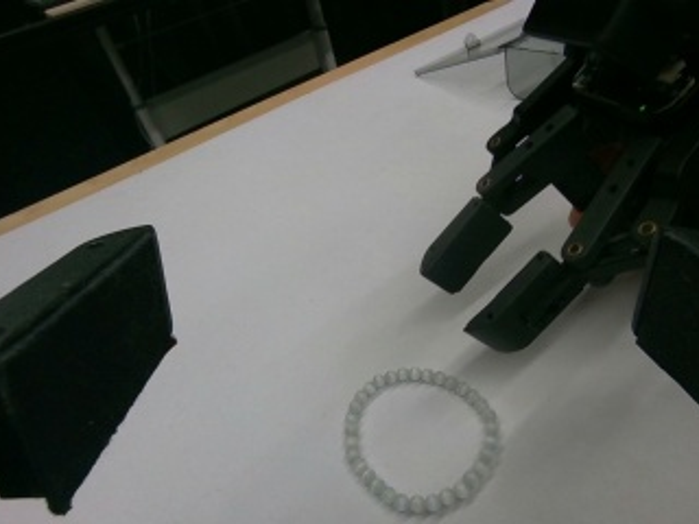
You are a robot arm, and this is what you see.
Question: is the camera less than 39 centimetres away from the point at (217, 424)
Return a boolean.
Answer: True

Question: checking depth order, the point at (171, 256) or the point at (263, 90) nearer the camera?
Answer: point at (171, 256)

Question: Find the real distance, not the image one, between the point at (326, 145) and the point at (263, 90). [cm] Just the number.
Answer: 167.2

